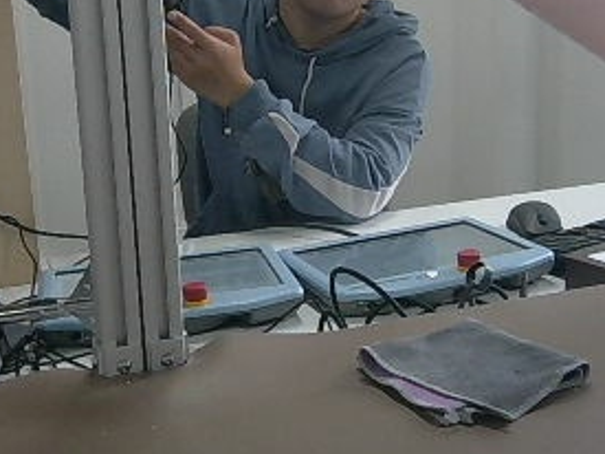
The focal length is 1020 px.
more distant: the point at (x=562, y=236) or the point at (x=537, y=331): point at (x=562, y=236)
more distant: the point at (x=100, y=314) or the point at (x=350, y=25): point at (x=350, y=25)
the point at (x=256, y=384) to the point at (x=100, y=314) dist (centimeters): 12
the point at (x=256, y=384) camera range (centimeters): 74
depth reading for the point at (x=14, y=203) (centimeters): 130
